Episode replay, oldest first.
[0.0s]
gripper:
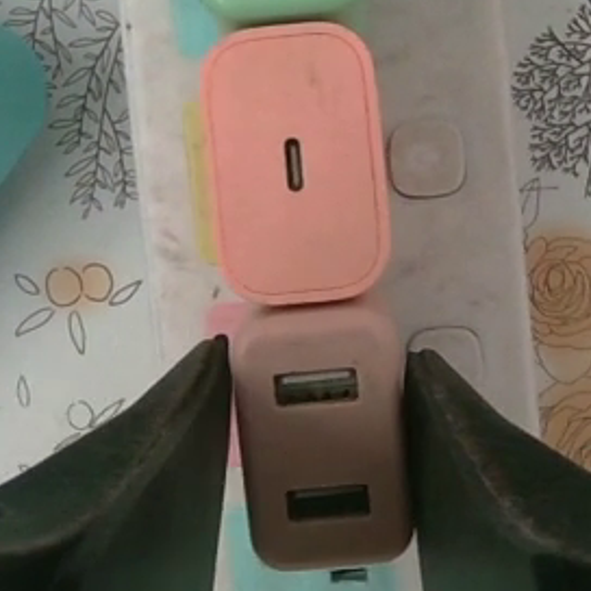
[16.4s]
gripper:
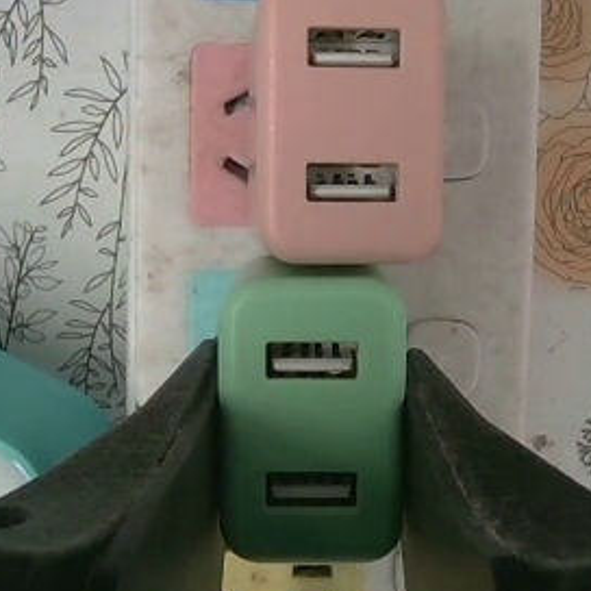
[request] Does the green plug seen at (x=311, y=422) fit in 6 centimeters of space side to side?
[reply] Yes
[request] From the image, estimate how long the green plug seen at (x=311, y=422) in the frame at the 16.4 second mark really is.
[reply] 3.9 centimeters
